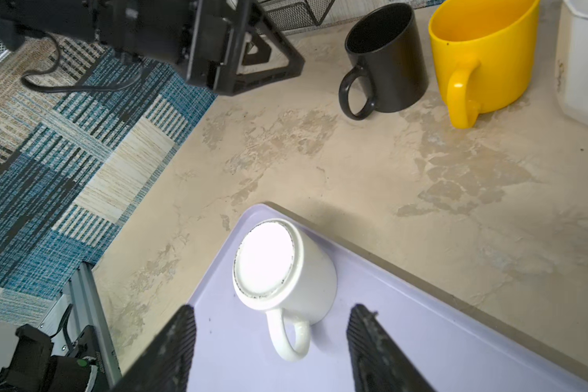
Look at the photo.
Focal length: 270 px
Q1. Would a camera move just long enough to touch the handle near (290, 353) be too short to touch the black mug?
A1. Yes.

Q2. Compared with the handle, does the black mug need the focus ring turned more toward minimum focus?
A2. No.

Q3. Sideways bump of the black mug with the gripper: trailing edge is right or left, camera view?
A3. Left.

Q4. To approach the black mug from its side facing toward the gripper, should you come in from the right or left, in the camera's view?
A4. Left.

